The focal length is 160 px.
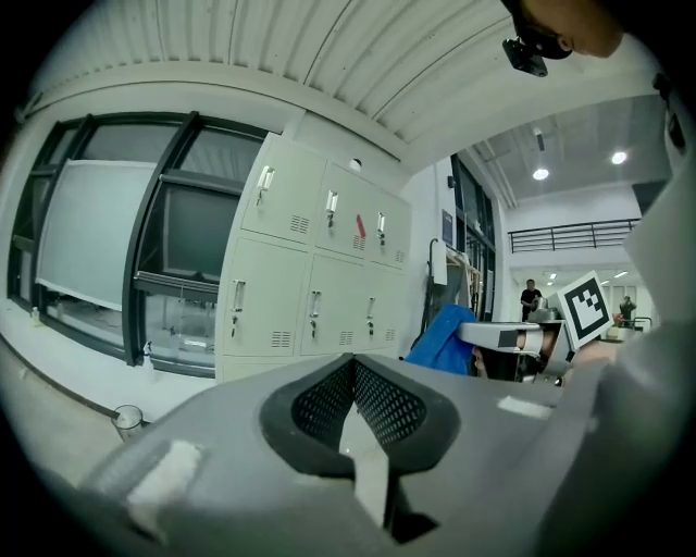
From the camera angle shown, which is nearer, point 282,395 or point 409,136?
point 282,395

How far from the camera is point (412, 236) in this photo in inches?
64.71

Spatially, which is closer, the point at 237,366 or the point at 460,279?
the point at 237,366

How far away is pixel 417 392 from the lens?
0.062 m

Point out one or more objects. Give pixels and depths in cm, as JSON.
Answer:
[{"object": "cloth", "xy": [444, 339], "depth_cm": 18.8}, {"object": "lockers", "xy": [317, 272], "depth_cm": 64.8}]

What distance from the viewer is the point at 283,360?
1.859ft

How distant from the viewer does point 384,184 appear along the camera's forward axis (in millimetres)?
1465

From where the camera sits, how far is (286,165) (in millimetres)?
571

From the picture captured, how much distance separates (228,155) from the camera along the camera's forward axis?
3.515ft

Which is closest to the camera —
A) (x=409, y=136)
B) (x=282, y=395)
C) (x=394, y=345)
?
(x=282, y=395)

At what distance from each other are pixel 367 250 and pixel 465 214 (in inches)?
133.54

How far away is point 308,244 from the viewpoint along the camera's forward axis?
0.629m

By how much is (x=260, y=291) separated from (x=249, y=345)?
20.0 cm

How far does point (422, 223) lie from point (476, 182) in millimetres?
4095

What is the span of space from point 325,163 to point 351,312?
695mm

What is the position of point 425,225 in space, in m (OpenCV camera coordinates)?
(0.884, -0.585, 1.764)

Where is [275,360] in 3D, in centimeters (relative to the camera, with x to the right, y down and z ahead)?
(-27.9, 32.0, 55.0)

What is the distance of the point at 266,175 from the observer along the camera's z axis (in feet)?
1.751
